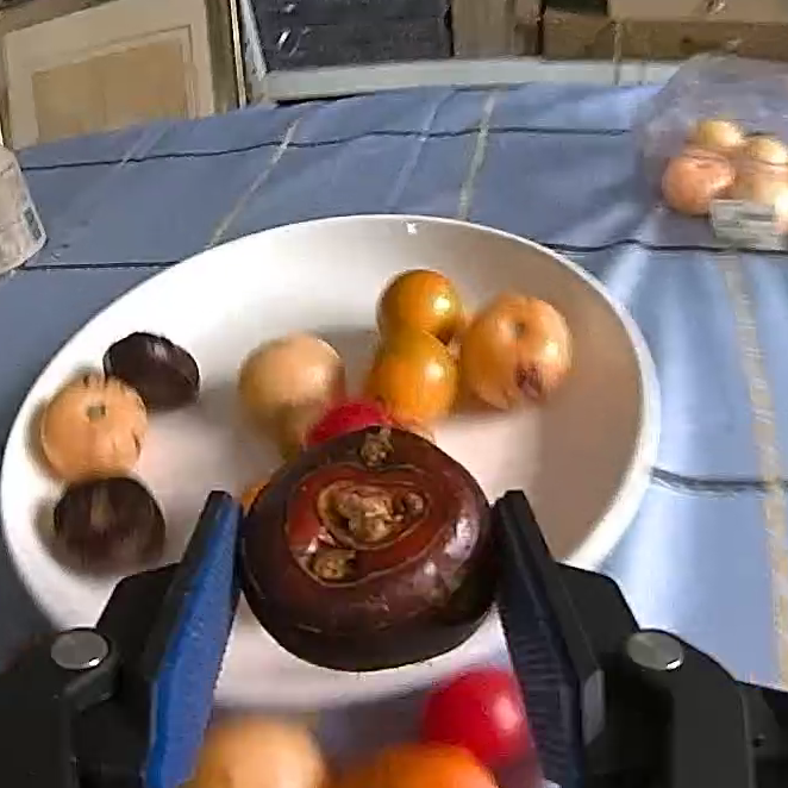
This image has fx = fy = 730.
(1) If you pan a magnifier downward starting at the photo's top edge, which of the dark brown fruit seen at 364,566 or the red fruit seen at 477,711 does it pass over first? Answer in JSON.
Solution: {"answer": "the dark brown fruit"}
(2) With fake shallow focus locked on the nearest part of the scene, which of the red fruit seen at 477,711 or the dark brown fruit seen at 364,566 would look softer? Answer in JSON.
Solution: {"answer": "the red fruit"}
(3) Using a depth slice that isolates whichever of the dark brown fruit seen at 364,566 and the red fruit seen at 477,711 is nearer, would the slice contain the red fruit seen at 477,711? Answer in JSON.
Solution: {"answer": "no"}
